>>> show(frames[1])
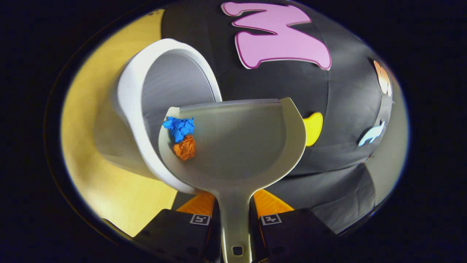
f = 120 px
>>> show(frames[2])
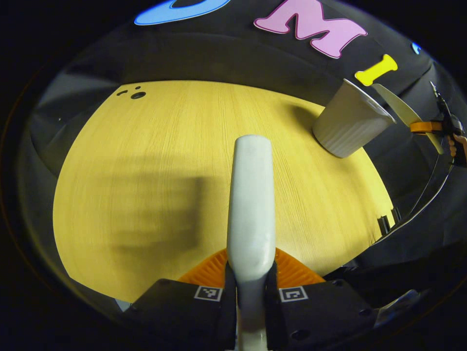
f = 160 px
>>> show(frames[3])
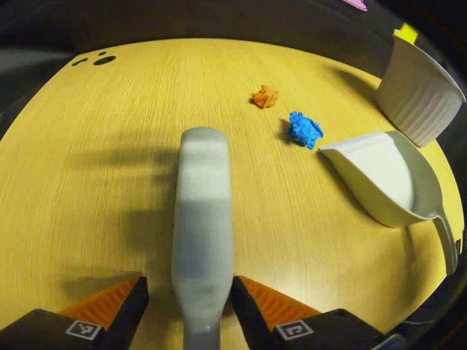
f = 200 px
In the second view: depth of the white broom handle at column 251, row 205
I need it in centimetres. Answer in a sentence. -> The photo places the white broom handle at column 251, row 205 at a depth of 11.7 cm.
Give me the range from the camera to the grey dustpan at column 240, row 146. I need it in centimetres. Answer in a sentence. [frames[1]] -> From the lens, the grey dustpan at column 240, row 146 is about 16.5 cm away.
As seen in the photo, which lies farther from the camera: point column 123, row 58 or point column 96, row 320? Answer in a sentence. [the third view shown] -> Of point column 123, row 58 and point column 96, row 320, the one farther from the camera is point column 123, row 58.
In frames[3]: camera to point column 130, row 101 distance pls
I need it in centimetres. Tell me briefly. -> Point column 130, row 101 sits 22.4 cm from the camera.
